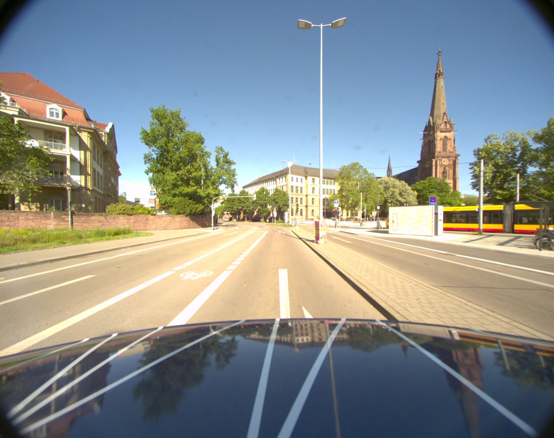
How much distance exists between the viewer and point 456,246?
459 inches

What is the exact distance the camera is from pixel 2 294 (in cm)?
484

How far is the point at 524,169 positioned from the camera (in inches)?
1601

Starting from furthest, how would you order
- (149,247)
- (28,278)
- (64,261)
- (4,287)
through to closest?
(149,247)
(64,261)
(28,278)
(4,287)

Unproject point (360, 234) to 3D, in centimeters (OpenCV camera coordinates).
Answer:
(830, 135, 1948)

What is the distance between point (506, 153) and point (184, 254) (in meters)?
66.9

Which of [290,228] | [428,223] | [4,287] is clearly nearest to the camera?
[4,287]

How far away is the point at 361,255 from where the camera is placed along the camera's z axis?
8.58 metres

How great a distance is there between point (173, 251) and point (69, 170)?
29.0 metres

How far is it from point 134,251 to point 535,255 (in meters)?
20.5

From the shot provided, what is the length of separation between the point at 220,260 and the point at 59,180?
35.0 m

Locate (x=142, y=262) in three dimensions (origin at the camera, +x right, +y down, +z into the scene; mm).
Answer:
(-5678, 1747, 8169)

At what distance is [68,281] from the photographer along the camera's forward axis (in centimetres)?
579

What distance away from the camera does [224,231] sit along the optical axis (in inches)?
1121

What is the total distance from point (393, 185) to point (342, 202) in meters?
18.0

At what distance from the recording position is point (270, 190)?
262 ft

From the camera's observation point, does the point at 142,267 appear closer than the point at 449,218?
Yes

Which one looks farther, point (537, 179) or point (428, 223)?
point (537, 179)

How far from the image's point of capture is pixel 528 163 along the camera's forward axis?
133 ft

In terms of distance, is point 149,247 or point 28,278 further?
point 149,247

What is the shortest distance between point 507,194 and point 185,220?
6025 cm

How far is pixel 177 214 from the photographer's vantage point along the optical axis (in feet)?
101

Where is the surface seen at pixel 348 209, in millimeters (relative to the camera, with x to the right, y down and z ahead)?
(27584, -4405, 76293)
